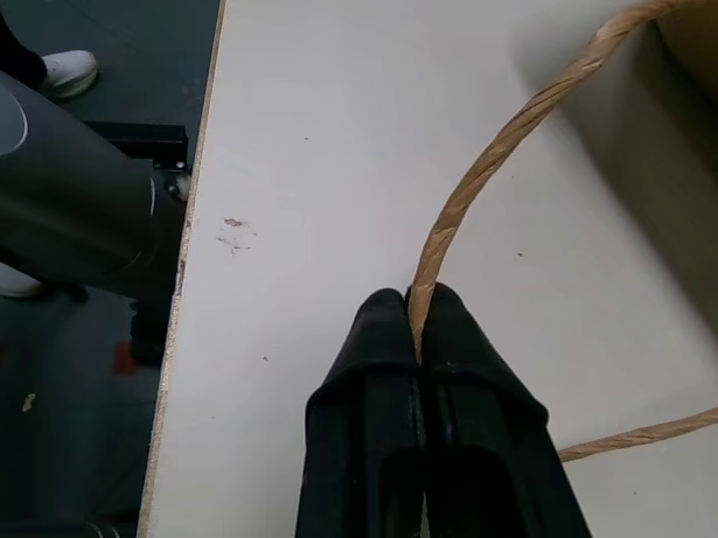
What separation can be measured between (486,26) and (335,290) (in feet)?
0.39

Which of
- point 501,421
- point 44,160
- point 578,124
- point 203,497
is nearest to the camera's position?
point 501,421

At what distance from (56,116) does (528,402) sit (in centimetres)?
30.8

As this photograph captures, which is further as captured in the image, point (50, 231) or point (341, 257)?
point (50, 231)

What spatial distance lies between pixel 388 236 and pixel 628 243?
2.83 inches

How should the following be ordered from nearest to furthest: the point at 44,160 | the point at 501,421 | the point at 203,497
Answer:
the point at 501,421 < the point at 203,497 < the point at 44,160

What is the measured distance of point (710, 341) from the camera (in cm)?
12.5

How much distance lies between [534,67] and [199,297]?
13.7 cm

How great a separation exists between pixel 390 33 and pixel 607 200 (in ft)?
0.30

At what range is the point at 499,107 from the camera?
0.15 metres

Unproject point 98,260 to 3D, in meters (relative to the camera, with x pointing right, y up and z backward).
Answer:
(-0.181, 0.006, -0.319)

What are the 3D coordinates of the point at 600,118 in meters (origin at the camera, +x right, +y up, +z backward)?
(0.082, 0.051, -0.154)

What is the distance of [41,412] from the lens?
0.78 m

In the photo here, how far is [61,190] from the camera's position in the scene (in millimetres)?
269

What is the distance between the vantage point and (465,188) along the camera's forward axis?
95 millimetres

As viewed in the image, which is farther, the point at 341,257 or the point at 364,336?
the point at 341,257

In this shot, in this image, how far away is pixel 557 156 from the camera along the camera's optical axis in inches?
5.67

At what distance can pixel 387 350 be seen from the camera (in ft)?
0.22

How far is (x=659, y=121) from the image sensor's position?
6.23 inches

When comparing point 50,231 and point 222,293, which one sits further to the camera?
point 50,231

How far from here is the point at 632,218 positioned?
0.14 m

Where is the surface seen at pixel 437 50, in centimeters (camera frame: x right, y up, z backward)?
(2.7, 7.6, -15.9)

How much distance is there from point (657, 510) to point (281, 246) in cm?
10.4
